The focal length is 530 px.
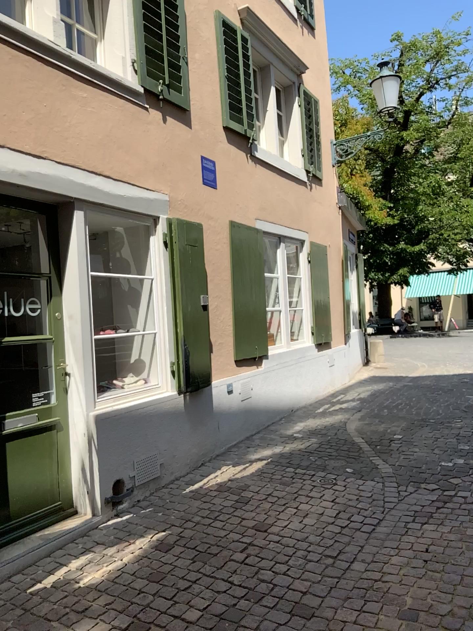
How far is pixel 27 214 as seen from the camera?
3.92m

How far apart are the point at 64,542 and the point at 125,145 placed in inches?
115

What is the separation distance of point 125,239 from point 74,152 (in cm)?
108

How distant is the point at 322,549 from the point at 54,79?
349cm

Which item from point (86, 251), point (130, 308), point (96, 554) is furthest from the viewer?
point (130, 308)

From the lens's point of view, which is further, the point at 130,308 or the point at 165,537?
the point at 130,308

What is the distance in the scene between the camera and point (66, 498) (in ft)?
12.1

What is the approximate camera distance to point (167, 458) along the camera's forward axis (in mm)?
4379

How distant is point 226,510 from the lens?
3.77 m

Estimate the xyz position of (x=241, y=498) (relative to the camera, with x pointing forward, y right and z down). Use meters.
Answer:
(3.98, 0.03, 1.39)

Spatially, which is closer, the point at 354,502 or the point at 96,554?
the point at 96,554

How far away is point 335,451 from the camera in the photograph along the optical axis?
495 cm

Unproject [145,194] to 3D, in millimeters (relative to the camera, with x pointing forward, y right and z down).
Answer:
(4285, -747, -964)

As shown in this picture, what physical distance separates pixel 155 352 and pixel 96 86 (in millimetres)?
2152

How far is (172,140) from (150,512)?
3254mm

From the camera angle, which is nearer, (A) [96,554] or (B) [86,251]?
(A) [96,554]

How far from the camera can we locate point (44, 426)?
3613 millimetres

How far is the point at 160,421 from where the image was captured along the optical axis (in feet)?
14.4

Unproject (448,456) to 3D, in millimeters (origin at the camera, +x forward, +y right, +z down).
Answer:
(4617, 1843, 1243)

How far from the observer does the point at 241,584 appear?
282 cm

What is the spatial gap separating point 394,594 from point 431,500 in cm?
126

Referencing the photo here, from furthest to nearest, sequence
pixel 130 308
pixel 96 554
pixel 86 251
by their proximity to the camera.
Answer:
pixel 130 308, pixel 86 251, pixel 96 554

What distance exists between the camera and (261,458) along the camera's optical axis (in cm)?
486
